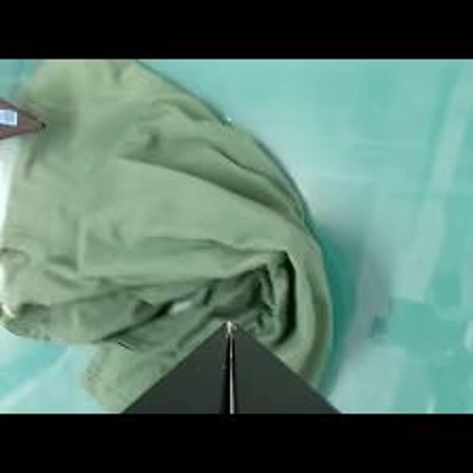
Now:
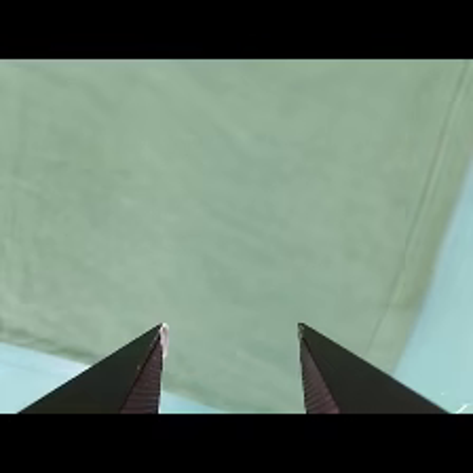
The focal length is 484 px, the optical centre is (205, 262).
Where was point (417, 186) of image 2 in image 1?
out of view
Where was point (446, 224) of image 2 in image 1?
out of view
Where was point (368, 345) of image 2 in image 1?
out of view
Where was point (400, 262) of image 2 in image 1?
out of view
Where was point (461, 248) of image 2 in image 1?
out of view
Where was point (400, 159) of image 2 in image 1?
out of view
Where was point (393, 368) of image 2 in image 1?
out of view
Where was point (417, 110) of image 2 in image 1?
out of view
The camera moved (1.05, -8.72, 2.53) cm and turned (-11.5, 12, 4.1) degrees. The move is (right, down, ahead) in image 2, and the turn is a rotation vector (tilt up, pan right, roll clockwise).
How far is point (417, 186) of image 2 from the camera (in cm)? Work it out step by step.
Match in image 1: out of view, so can't triangulate
Depth by eye ≈ 34.1 cm
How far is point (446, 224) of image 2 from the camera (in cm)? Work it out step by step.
Match in image 1: out of view, so can't triangulate
Depth by eye ≈ 34.4 cm
